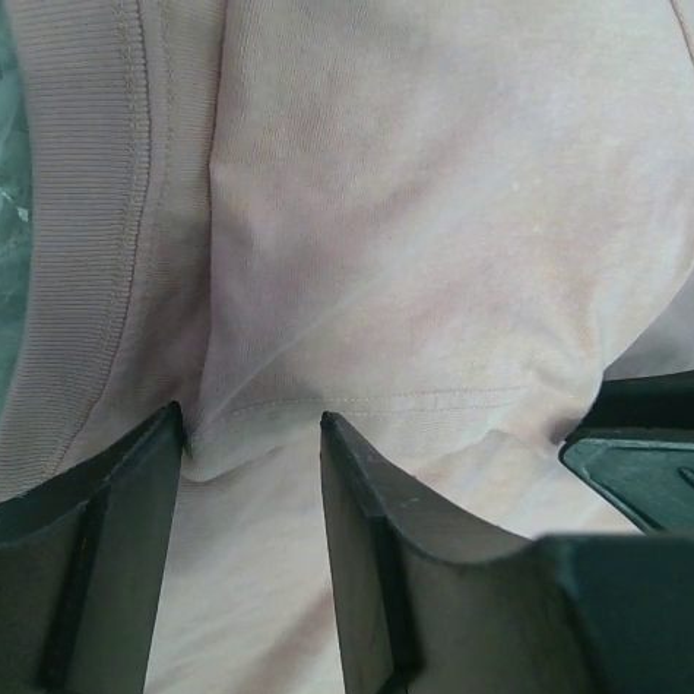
Which way is the cloth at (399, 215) from the fingertips, left or right, and how far? Right by 3.8 cm.
